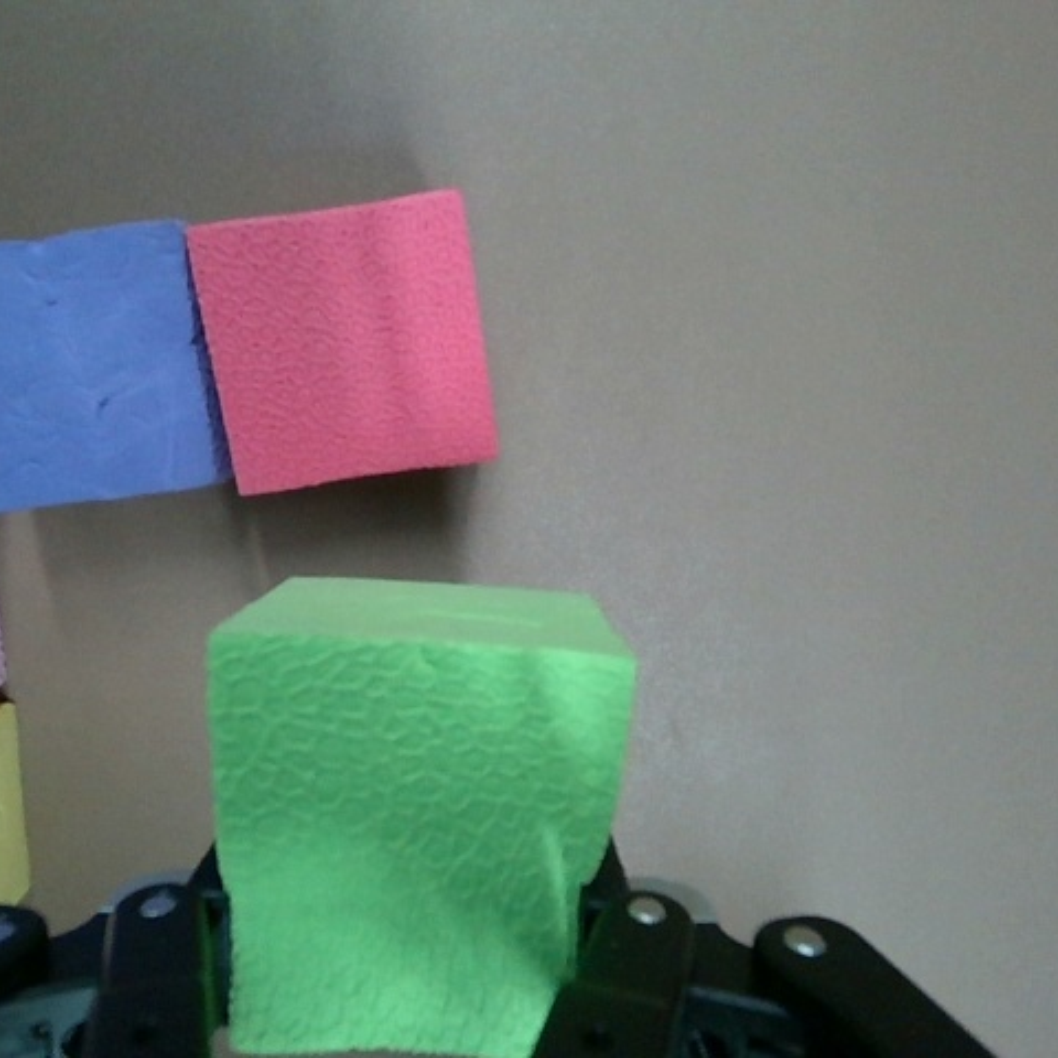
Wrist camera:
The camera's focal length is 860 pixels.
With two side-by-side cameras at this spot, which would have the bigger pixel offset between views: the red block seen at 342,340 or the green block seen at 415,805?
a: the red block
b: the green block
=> b
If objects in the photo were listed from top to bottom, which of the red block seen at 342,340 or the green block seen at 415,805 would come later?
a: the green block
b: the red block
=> a
